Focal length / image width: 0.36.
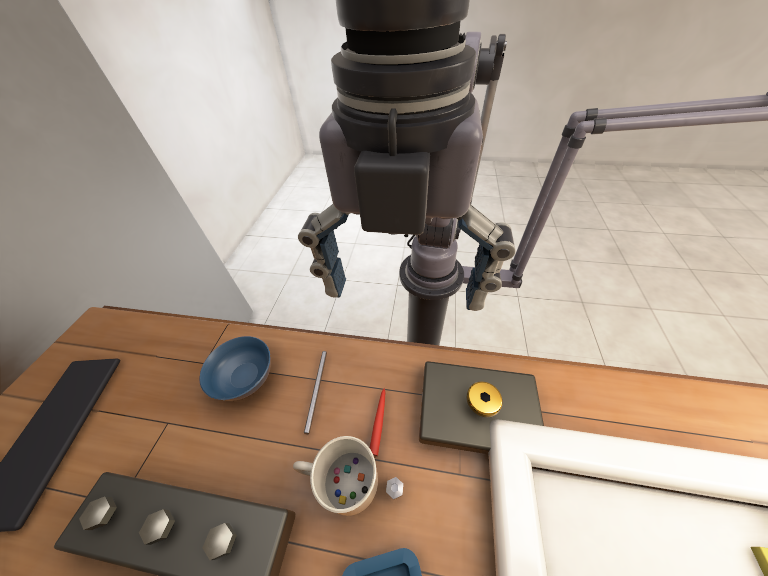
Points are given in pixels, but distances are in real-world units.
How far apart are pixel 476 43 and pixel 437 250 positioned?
373mm

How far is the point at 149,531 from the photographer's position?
1.227ft

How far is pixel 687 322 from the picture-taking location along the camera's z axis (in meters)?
1.68

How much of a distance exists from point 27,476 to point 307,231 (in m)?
0.68

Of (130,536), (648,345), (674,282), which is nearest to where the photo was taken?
(130,536)

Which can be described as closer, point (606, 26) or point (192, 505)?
point (192, 505)

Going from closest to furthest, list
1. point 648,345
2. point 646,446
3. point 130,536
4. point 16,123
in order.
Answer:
point 130,536 → point 646,446 → point 16,123 → point 648,345

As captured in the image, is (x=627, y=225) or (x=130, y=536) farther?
(x=627, y=225)

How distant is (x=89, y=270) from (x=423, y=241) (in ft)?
3.42

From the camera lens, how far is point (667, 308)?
1.74 metres

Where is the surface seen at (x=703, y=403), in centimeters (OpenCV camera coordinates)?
(56.5, 20.4, 52.0)

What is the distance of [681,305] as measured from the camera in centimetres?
175.3

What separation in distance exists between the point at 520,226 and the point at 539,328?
95.9cm

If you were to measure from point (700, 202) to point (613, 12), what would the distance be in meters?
1.62

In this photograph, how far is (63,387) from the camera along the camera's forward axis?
0.57 meters

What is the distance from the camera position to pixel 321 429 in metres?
0.52

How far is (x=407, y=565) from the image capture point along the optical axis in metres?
0.39

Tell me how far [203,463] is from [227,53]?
8.225 ft

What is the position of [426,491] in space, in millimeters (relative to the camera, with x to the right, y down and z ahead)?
(65, 312, 451)

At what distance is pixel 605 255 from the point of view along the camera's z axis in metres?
2.05

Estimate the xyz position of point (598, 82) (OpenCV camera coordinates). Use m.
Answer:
(1.764, -1.690, 2.415)

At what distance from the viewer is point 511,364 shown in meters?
0.58
